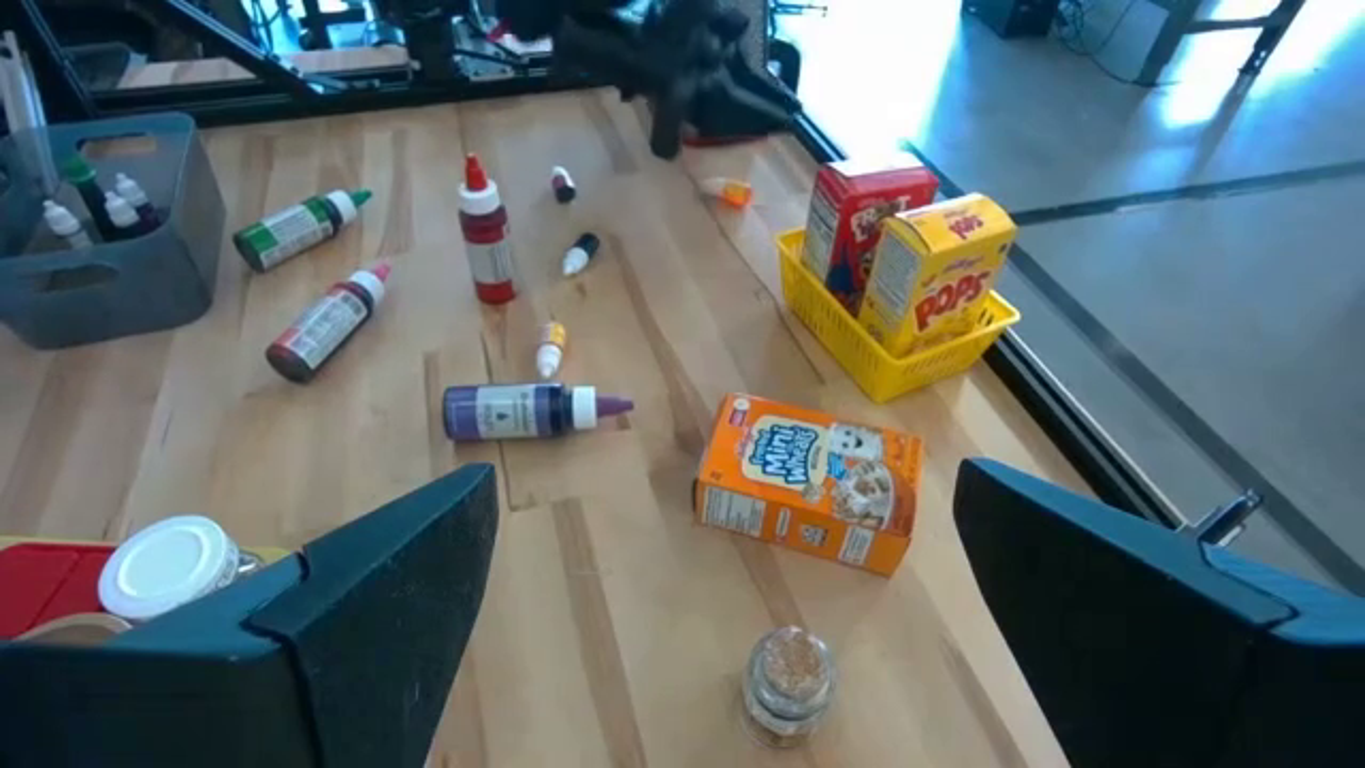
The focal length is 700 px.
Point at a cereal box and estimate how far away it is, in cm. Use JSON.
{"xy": [807, 478], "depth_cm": 39.0}
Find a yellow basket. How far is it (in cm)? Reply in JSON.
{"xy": [888, 374], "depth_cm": 45.9}
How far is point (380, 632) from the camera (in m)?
0.071
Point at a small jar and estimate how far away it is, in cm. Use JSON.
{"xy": [790, 673], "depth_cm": 30.2}
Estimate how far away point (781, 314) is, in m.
0.554
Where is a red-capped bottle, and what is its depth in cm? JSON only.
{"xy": [480, 203], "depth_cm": 48.9}
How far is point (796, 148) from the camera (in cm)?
74.0
